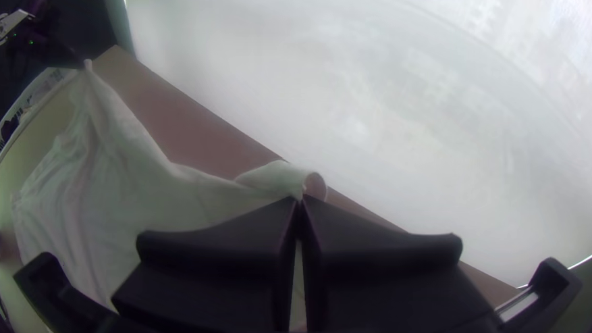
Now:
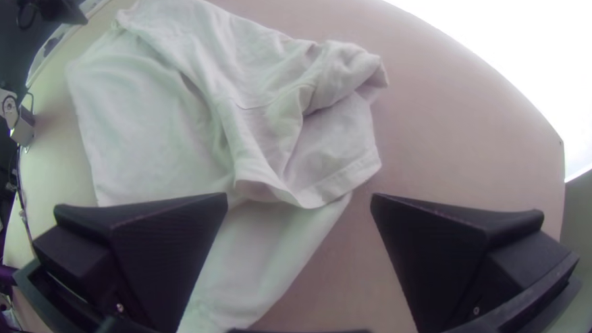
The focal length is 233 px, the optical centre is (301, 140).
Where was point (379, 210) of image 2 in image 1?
on the gripper
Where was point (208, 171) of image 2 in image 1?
out of view
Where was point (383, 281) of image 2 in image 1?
out of view
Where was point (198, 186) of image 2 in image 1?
out of view
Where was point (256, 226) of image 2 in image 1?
out of view
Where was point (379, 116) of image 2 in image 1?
out of view
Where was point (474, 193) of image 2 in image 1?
out of view
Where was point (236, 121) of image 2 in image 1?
out of view
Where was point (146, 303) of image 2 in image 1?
on the gripper
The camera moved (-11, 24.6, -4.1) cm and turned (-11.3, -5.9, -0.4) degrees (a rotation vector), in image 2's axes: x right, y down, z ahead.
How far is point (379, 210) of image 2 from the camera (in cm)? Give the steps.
In image 1: it moves with the camera, so can't triangulate
Depth by eye ~ 9.8 cm
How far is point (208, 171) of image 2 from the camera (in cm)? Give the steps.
In image 1: out of view, so can't triangulate
Depth by eye ~ 21.5 cm
